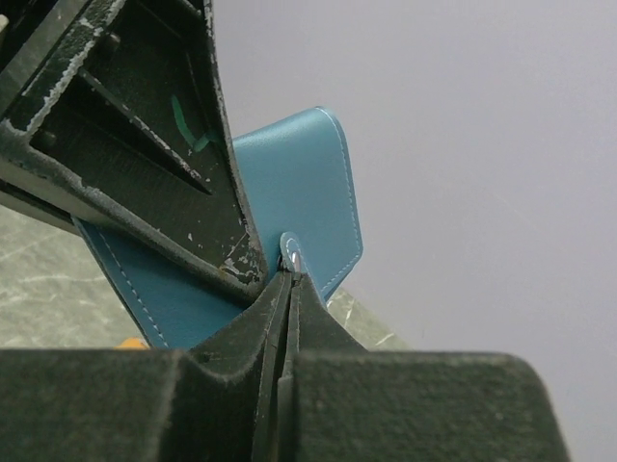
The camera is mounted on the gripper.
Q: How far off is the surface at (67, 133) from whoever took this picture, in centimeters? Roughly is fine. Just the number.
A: 10
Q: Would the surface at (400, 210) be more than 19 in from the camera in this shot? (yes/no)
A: Yes
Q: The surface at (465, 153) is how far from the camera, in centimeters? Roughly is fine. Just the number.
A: 60
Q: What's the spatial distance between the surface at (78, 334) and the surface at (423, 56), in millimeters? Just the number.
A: 550
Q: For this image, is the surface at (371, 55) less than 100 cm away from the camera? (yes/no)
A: Yes
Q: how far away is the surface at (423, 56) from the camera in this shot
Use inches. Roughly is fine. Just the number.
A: 23
